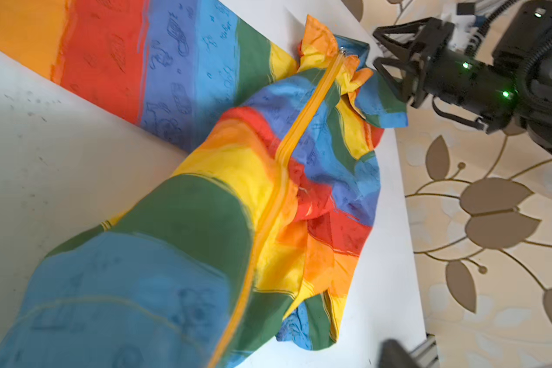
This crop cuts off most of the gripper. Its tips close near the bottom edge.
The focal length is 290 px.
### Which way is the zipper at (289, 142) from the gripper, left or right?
right

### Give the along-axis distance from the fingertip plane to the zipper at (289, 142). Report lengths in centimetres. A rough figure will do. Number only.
24

